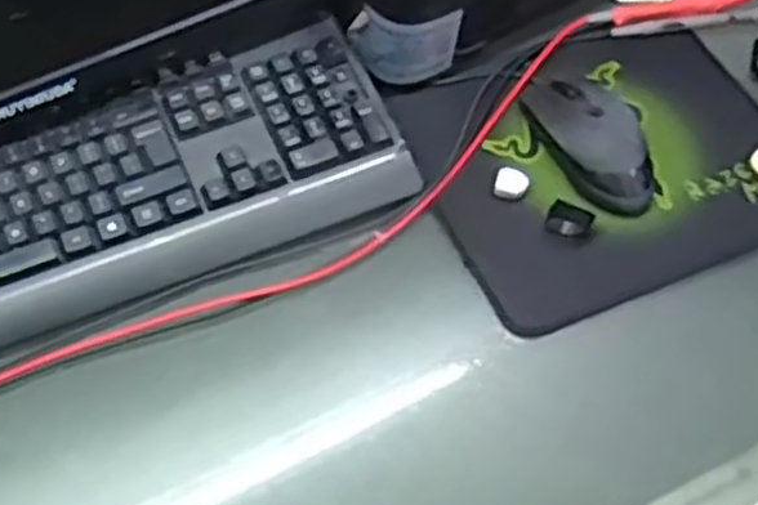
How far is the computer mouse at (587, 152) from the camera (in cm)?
65.4
